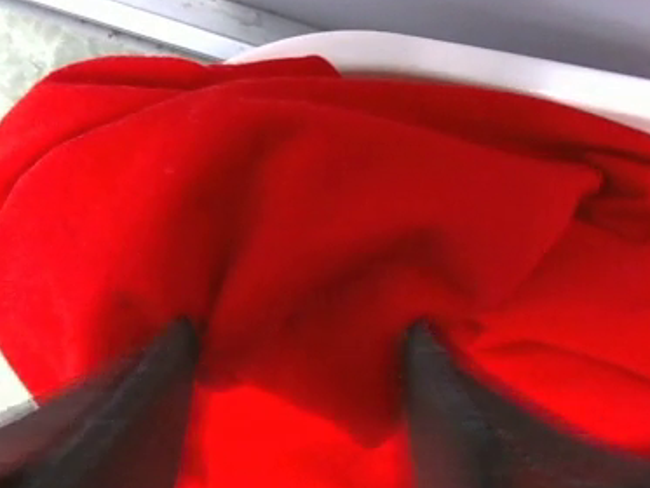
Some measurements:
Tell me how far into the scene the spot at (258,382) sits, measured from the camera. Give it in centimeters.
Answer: 14.4 centimeters
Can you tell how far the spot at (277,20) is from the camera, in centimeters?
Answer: 25.3 centimeters
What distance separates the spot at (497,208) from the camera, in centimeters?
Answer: 14.5 centimeters
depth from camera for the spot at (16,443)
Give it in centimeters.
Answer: 8.0 centimeters
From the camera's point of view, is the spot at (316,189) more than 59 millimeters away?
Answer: Yes
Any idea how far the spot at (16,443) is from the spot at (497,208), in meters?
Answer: 0.102 meters
